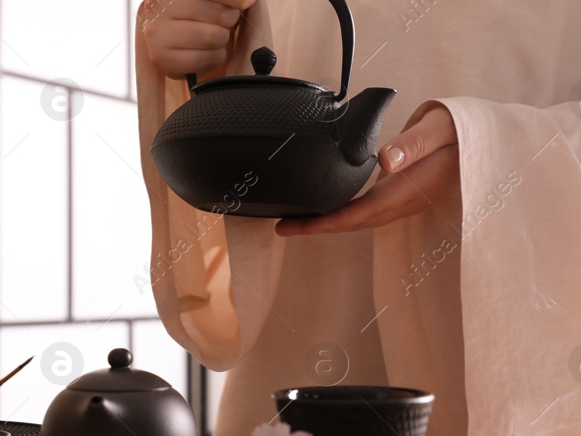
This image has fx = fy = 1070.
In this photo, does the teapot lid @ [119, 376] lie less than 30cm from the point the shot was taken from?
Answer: No
